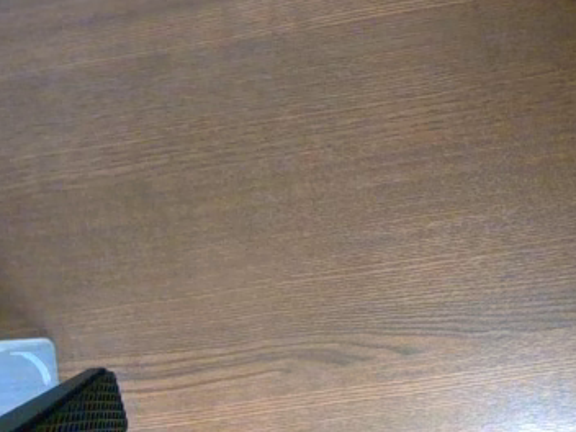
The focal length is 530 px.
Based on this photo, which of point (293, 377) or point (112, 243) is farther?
point (112, 243)

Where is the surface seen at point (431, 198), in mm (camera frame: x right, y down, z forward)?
(116, -14, 416)

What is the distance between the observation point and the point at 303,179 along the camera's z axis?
0.436 metres

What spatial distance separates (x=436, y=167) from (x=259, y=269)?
0.164 meters

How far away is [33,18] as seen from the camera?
493 millimetres

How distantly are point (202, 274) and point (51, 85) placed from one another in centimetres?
20.9

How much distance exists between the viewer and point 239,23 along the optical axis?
0.460 metres

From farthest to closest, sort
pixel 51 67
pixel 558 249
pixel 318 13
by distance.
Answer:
pixel 51 67, pixel 318 13, pixel 558 249

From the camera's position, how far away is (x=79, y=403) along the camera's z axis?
0.090 m

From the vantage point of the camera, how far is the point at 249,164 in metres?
0.445

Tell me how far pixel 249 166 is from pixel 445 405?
245 millimetres

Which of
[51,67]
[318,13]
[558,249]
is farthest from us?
[51,67]

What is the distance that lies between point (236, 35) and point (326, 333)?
0.260 meters

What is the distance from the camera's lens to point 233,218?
17.41 inches

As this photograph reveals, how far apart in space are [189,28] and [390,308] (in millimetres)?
290

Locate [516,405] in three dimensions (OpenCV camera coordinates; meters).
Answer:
(0.175, 0.145, 0.388)

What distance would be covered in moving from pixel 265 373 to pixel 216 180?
159 millimetres

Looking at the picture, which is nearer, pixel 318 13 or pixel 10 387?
pixel 10 387

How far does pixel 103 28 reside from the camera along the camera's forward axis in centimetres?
48.1

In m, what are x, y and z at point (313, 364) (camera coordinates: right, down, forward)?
(0.021, 0.115, 0.419)

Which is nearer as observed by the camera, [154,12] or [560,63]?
[560,63]

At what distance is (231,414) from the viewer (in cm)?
42.6

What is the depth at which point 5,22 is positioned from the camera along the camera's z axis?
0.497 metres
